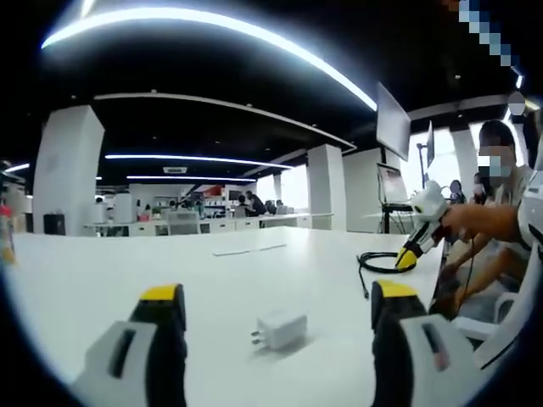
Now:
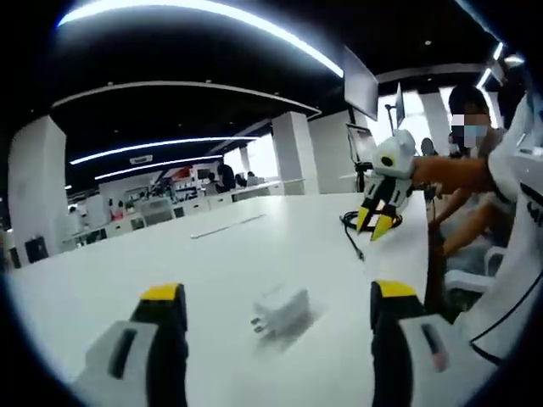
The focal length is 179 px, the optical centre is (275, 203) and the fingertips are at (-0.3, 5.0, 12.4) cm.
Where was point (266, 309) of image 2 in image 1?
[266, 326]
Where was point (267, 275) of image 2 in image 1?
[276, 299]
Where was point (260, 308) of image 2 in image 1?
[261, 323]
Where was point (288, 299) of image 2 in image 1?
[288, 321]
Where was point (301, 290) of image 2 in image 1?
[301, 316]
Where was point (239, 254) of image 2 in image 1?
[254, 277]
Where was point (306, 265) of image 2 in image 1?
[314, 297]
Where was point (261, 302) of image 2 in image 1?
[263, 319]
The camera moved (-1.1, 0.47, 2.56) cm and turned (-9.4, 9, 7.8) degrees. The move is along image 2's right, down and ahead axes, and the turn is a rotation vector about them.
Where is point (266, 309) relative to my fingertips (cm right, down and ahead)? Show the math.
In image 1: (266, 326)
Lens distortion: too large to triangulate
Depth ~ 13.9 cm
Right of the camera ~ -0.7 cm
Down from the camera ~ 9.5 cm
Offset = (right, down, depth) - fingertips = (-0.7, 9.5, 13.9) - (-0.3, 5.0, 12.4) = (-0.4, 4.5, 1.5) cm
Between the fingers? no
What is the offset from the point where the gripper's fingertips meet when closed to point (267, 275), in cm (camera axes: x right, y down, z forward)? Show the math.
In image 1: (276, 299)
Lens distortion: too large to triangulate
Depth ~ 26.1 cm
Right of the camera ~ -1.2 cm
Down from the camera ~ 11.1 cm
Offset = (right, down, depth) - fingertips = (-1.2, 11.1, 26.1) - (-0.3, 5.0, 12.4) = (-0.9, 6.1, 13.7) cm
Between the fingers? no
